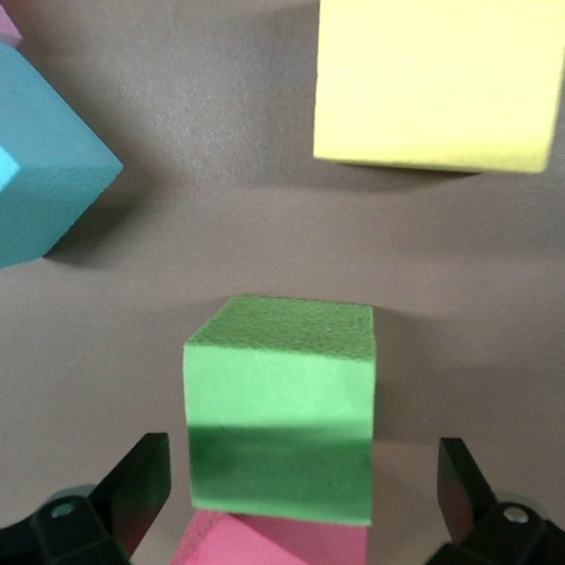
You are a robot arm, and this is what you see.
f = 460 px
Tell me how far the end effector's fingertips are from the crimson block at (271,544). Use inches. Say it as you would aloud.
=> one inch
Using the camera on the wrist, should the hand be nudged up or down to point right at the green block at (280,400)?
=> up
